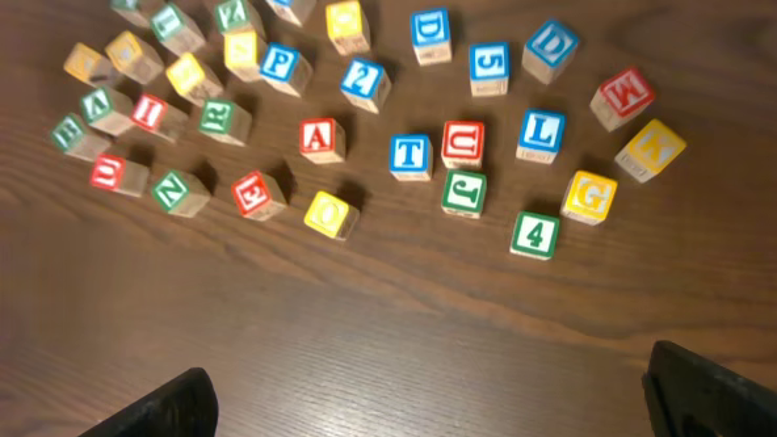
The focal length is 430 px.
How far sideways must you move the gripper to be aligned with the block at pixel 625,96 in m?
right 0.153
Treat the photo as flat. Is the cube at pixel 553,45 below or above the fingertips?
above
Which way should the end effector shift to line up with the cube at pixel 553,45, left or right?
right
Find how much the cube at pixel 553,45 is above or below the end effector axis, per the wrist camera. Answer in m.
up 0.068
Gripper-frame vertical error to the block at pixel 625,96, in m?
up 0.034
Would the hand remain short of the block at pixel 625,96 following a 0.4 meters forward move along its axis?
nope
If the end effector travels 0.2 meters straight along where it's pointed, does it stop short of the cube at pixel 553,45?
yep
